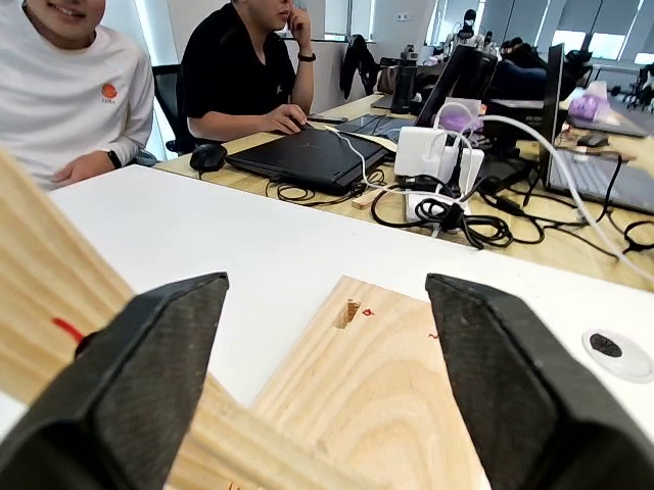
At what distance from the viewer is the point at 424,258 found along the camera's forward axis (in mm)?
373

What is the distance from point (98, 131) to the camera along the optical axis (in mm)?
826

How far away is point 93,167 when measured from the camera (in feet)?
2.57

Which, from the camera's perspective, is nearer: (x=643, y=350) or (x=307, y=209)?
(x=643, y=350)

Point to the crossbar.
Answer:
(286, 453)

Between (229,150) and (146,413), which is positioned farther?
(229,150)

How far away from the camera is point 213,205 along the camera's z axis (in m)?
0.44

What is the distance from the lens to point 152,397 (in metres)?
0.06

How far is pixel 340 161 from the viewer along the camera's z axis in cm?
57.9

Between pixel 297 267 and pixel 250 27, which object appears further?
pixel 250 27

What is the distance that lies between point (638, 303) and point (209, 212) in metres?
0.52

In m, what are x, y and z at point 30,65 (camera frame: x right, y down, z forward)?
(-0.708, -0.473, 0.721)

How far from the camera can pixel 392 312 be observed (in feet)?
0.83

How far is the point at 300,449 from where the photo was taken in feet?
0.55

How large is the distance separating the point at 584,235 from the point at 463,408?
20.85 inches

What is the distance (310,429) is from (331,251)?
0.22 m

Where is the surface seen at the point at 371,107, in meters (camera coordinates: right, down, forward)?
(0.161, -0.564, 1.122)

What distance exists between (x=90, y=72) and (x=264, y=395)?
100.0 cm
